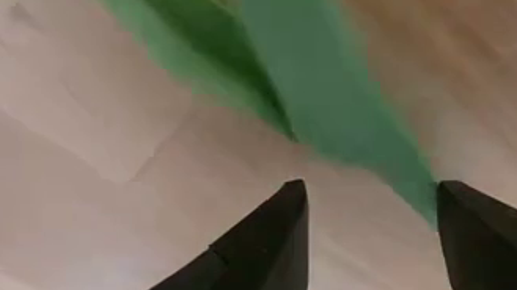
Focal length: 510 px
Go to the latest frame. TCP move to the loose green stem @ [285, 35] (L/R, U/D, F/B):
1.8 cm to the left, 3.5 cm up, 0.9 cm forward
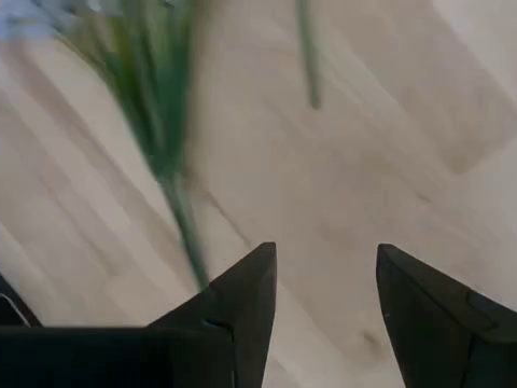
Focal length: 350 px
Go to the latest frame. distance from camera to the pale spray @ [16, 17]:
27.0 cm
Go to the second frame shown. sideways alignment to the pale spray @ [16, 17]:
23.0 cm to the left
